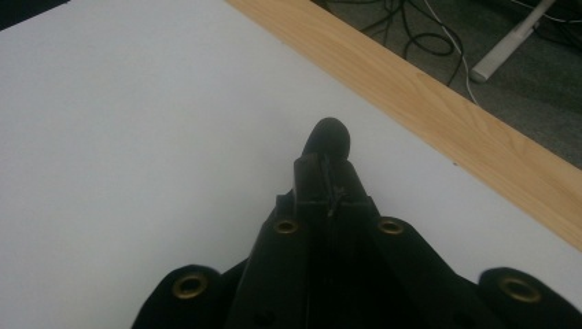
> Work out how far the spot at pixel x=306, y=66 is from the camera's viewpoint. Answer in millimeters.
286 mm
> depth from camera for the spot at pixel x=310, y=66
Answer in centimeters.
28.7 cm
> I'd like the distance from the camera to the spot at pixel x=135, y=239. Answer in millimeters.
201 mm
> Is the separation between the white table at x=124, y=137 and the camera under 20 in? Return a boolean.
true
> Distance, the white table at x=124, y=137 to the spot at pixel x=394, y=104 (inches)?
9.8 in
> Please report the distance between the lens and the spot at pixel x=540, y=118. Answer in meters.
1.102 m
